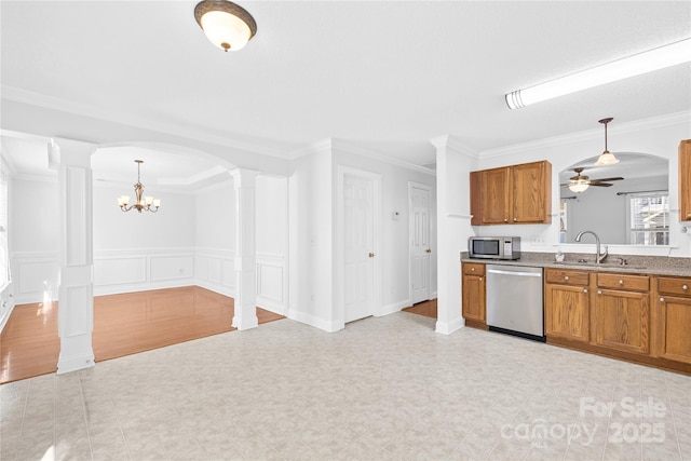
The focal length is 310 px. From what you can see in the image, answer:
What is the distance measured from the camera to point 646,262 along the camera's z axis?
356cm

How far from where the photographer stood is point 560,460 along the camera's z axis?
6.15 ft

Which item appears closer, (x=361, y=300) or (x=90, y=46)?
(x=90, y=46)

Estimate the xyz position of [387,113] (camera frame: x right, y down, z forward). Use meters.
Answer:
(0.45, -1.25, 3.38)

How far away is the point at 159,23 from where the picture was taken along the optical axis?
1.93 m

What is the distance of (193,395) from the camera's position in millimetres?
2639

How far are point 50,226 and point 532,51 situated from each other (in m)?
8.36

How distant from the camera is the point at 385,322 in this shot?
15.5 ft

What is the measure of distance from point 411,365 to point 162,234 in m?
7.07

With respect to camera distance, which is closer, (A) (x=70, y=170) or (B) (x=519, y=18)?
(B) (x=519, y=18)

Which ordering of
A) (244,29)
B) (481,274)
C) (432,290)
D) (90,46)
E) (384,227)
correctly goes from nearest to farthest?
(244,29) → (90,46) → (481,274) → (384,227) → (432,290)

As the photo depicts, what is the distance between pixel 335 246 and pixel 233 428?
98.9 inches

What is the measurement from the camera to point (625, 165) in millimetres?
4117

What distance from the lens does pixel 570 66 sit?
7.93 feet

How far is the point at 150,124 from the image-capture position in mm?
3523

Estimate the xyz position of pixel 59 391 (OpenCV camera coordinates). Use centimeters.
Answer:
(-246, 139, 271)

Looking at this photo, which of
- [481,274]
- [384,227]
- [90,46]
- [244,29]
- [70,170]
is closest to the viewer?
[244,29]

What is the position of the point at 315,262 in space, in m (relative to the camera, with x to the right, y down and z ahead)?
(-0.43, 0.47, 4.54)

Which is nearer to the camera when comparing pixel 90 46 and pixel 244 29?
pixel 244 29

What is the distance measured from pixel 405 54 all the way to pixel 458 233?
283 cm

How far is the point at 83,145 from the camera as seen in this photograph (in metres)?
3.11

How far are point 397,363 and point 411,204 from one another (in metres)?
3.15

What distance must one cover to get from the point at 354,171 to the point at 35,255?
255 inches
